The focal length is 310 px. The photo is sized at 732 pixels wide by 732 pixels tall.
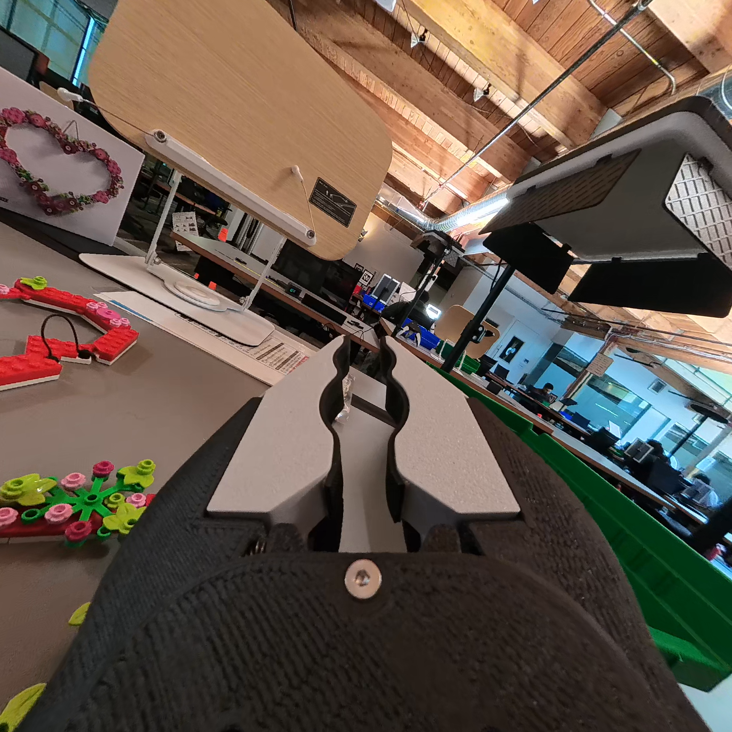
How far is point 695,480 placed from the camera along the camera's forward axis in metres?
4.338

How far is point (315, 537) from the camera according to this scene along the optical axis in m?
0.192

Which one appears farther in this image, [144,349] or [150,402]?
[144,349]

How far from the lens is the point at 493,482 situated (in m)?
0.070

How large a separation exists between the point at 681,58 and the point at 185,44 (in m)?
3.576

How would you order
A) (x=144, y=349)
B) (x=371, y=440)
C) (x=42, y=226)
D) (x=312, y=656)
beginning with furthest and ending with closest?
(x=42, y=226), (x=371, y=440), (x=144, y=349), (x=312, y=656)

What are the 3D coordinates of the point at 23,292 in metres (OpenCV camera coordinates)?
(-0.259, -0.056, 0.233)

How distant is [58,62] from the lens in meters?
4.842

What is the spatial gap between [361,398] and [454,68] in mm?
4601

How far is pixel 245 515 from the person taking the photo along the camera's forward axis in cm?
6.4

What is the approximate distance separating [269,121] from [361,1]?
4.670 meters

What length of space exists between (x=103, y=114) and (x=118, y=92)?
29 mm

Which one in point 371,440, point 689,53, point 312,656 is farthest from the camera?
point 689,53

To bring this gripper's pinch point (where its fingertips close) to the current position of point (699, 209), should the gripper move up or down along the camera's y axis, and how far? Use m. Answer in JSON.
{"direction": "up", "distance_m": 0.126}

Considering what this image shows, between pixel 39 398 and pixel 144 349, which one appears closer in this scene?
pixel 39 398

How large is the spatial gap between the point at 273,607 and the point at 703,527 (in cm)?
139.5

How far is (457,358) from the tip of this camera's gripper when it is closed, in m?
0.497

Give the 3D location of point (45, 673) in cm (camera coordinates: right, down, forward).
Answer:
(-9.8, 9.4, 9.4)

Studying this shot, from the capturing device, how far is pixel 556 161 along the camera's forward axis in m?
0.412

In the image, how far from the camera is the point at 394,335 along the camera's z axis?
1651mm

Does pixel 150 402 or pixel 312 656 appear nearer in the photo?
pixel 312 656

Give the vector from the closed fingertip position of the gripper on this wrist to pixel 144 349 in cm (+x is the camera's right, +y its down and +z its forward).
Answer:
(-19.5, -0.1, 11.8)

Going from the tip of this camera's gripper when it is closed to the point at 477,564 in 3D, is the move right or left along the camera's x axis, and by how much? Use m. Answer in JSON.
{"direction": "right", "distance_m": 0.019}

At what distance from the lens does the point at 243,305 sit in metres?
0.500

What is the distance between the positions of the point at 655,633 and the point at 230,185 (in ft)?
1.847

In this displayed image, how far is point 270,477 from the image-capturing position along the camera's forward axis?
0.071 meters

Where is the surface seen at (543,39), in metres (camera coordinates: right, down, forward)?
(1.505, -2.775, 2.610)
